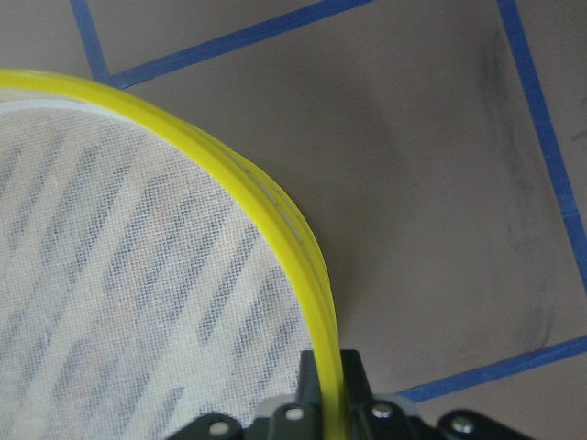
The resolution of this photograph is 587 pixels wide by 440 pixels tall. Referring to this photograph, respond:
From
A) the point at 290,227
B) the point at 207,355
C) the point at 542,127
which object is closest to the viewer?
the point at 290,227

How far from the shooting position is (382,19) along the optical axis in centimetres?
24.7

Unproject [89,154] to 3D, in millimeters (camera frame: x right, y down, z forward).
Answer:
(-78, -23, 158)

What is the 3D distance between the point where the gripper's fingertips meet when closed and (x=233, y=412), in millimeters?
39

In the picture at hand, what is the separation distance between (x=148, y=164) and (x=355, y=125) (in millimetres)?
134

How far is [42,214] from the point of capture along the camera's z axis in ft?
0.530

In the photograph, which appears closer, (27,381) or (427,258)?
(27,381)

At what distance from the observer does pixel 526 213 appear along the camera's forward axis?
0.248 meters

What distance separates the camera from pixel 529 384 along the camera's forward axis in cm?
25.3

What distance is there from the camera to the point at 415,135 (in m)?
0.249

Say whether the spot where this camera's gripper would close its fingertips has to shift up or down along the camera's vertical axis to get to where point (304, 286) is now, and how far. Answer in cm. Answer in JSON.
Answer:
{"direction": "up", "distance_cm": 3.9}

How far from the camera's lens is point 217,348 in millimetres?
163

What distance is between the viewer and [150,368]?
0.542 ft

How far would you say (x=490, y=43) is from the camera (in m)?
0.245

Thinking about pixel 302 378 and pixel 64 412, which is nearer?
pixel 302 378

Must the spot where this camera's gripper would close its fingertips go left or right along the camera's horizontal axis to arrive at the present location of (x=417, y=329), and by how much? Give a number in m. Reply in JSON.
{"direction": "right", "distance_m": 0.060}

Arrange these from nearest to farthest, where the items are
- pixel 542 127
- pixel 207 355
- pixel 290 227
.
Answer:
1. pixel 290 227
2. pixel 207 355
3. pixel 542 127

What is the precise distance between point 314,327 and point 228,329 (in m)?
0.048

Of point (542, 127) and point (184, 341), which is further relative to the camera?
point (542, 127)

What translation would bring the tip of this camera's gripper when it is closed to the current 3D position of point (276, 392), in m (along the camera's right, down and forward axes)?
(-0.019, 0.006, 0.001)

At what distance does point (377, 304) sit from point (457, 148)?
0.104 meters

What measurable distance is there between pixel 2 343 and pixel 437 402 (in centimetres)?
22.8

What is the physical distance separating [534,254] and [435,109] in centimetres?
10.3

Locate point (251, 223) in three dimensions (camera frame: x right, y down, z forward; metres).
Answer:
(-0.018, 0.002, 0.157)

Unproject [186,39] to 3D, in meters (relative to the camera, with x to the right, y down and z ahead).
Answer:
(-0.067, -0.106, 0.253)

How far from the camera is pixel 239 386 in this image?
16.2 centimetres

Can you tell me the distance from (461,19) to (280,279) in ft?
0.630
